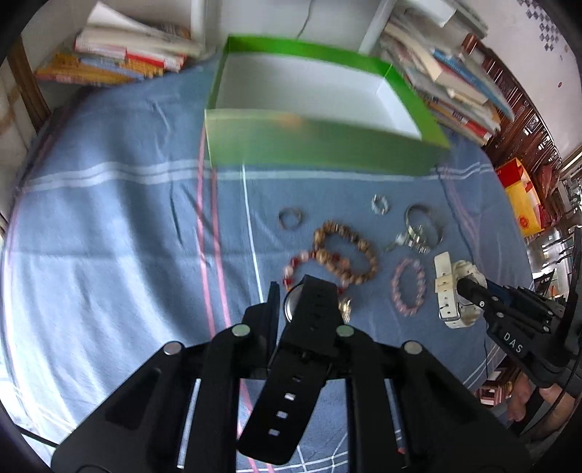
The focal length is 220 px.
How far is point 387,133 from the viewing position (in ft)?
0.61

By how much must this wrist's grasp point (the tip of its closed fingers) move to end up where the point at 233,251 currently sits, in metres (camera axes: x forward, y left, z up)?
(0.056, 0.049, 0.017)

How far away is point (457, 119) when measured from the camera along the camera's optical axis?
33.8cm

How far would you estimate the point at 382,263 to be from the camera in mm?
212

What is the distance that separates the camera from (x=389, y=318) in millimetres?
191

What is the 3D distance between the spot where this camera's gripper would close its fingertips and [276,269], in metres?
0.06

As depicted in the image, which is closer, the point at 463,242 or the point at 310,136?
the point at 310,136

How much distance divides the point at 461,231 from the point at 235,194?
30.7cm

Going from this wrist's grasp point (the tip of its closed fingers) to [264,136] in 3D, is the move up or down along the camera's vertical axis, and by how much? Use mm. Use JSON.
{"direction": "up", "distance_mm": 117}

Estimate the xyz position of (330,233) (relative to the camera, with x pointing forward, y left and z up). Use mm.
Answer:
(211, -37, -2)

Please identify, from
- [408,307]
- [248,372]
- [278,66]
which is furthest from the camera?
[278,66]

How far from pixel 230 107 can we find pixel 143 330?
26.6 cm

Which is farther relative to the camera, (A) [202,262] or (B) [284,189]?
(B) [284,189]

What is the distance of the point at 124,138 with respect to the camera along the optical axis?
0.20m

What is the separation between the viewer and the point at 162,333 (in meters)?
0.15

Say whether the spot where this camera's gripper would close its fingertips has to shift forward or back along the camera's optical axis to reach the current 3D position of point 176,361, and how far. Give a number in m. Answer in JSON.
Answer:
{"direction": "back", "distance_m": 0.077}

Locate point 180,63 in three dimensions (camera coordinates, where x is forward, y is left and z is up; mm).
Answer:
(252, 179, 272)

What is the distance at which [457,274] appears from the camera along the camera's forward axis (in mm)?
169

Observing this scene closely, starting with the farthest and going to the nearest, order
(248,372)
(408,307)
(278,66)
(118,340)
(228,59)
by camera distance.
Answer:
(278,66) > (228,59) > (408,307) > (118,340) > (248,372)

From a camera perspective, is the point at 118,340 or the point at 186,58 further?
the point at 186,58

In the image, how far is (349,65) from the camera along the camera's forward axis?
0.28m

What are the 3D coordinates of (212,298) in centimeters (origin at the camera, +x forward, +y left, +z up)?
(16.8, 6.4, -5.5)

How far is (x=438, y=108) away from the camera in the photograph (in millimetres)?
332

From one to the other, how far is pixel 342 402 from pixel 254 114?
0.26 meters

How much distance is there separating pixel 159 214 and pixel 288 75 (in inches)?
11.18

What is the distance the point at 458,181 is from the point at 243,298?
37.8cm

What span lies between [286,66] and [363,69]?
13.1 centimetres
